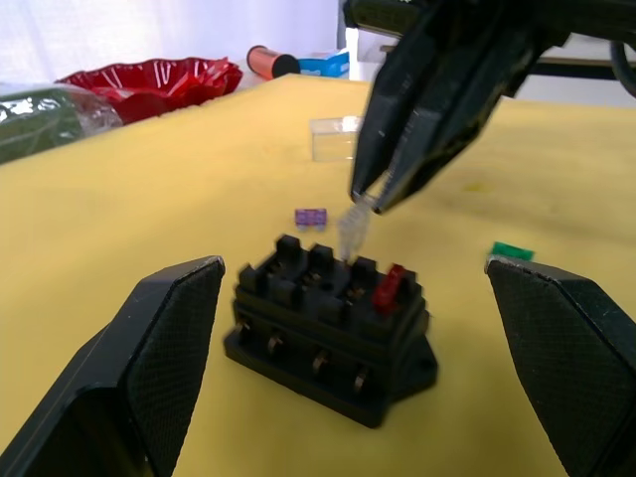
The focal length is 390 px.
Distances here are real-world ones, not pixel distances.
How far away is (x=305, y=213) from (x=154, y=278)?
161 mm

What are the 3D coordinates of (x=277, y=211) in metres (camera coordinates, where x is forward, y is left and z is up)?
(0.251, 0.024, 0.014)

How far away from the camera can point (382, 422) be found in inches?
4.92

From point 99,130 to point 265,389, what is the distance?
0.381m

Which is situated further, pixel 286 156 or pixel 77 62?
pixel 77 62

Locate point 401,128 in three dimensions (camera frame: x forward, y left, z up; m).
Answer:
(0.118, -0.026, 0.032)

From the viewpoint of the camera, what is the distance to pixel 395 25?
0.476ft

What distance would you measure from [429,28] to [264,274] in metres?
0.098

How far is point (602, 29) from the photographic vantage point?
0.109m

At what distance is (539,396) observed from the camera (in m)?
0.078

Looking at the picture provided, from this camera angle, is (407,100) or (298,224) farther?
(298,224)

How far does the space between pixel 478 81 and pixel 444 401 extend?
0.333 feet

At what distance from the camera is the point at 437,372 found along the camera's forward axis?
5.36 inches

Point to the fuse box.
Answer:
[328, 333]

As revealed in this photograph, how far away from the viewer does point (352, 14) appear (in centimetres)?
15.5

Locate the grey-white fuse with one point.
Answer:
(353,232)

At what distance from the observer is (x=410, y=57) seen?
4.68 inches

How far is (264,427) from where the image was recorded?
0.417 ft

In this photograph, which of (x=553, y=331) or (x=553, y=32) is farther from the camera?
(x=553, y=32)
